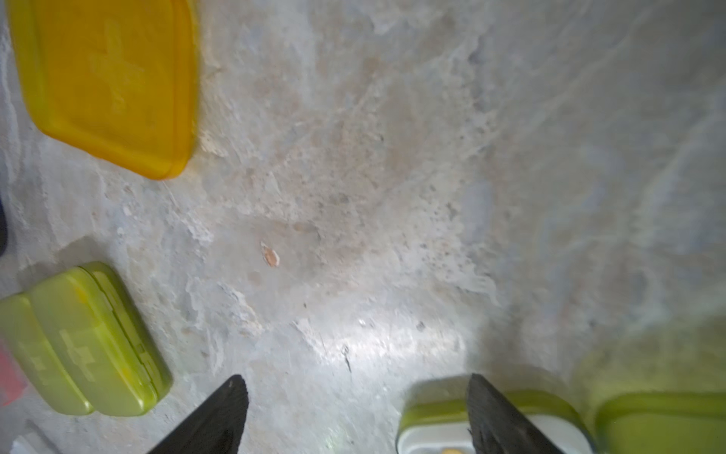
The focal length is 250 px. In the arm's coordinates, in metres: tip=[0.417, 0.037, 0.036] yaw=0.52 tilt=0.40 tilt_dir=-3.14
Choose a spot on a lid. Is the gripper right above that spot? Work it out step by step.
Lid: at (107, 59)
Going straight down, the gripper lands at: (371, 345)
Offset right in the image ≈ -0.125 m
Offset up in the image ≈ 0.118 m
Image right, in the arm's axes = (cos(yaw), sin(yaw)) = (cos(0.52), sin(0.52)) = (0.868, 0.497)
Image up, in the arm's axes = (-sin(yaw), cos(yaw)) = (-0.497, 0.868)
Move = offset right · image right + offset up · image up = -0.125 · (0.868, 0.497) + 0.118 · (-0.497, 0.868) = (-0.167, 0.040) m
Target = tip + move = (0.417, 0.037) + (-0.167, 0.040) = (0.250, 0.077) m
Length of the move = √((-0.167)² + 0.040²) = 0.172 m
Lined up (within 0.02 m)? 0.172 ≥ 0.02, so no
